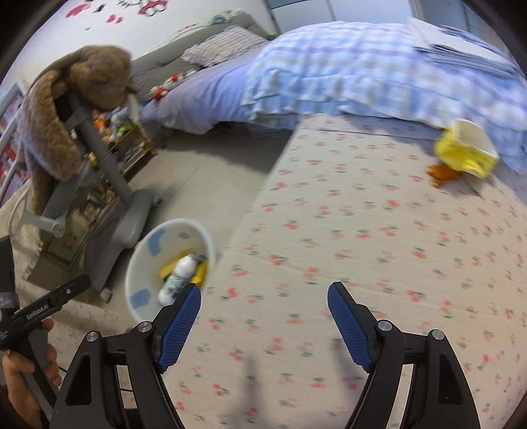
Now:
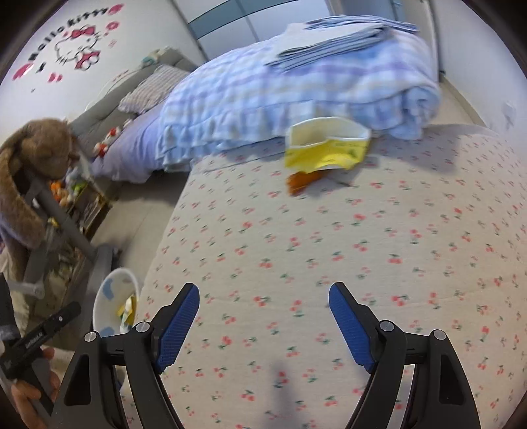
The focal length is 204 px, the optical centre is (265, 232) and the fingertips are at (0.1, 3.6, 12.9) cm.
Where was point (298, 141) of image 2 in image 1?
[459, 136]
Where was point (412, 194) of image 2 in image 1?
[518, 222]
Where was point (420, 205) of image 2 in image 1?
[522, 234]
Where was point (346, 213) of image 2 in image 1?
[479, 221]
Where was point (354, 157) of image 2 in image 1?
[483, 170]
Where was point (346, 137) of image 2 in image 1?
[482, 149]
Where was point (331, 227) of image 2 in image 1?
[470, 231]
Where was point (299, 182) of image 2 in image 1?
[443, 175]
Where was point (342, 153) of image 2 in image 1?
[474, 162]
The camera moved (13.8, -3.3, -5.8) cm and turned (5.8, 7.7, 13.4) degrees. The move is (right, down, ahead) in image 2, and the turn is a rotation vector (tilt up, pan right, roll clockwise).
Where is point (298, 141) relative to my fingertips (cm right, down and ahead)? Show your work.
In image 1: (459, 136)
Lens distortion: too large to triangulate
Depth ≈ 23.7 cm
Right of the camera ≈ 4.2 cm
Down from the camera ≈ -11.5 cm
Offset = (right, down, depth) - fingertips = (4.2, -11.5, 23.7) - (0.1, 3.6, 12.9) = (4.1, -15.1, 10.8) cm
Between the fingers? no
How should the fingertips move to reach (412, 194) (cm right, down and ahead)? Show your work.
In image 1: (518, 222)
Lens distortion: too large to triangulate
Depth ≈ 21.6 cm
Right of the camera ≈ 19.7 cm
Down from the camera ≈ -5.0 cm
Offset = (right, down, depth) - fingertips = (19.7, -5.0, 21.6) - (0.1, 3.6, 12.9) = (19.6, -8.6, 8.7) cm
Between the fingers? no
